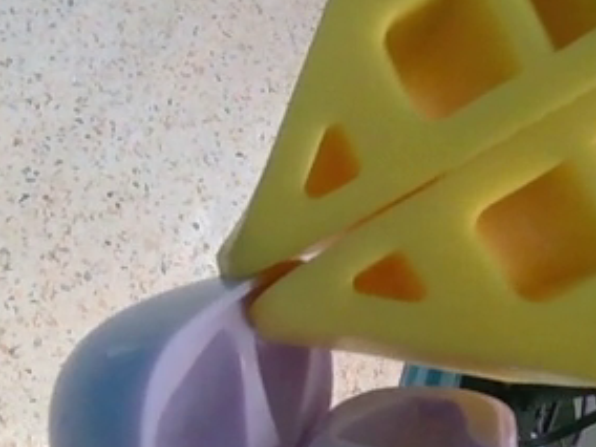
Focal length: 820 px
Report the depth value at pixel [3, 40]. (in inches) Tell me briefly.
Roughly 13.4 in from the viewpoint.

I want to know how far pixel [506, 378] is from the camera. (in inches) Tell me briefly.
Pixel [506, 378] sits about 3.0 in away.

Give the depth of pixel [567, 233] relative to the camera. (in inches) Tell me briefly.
Approximately 2.8 in.

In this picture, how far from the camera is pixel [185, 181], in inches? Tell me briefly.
Roughly 15.1 in from the viewpoint.

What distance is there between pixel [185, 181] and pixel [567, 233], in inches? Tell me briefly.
Straight line: 12.7 in.

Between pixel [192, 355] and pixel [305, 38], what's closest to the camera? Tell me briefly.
It's pixel [192, 355].

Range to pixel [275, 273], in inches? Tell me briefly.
Around 3.0 in.

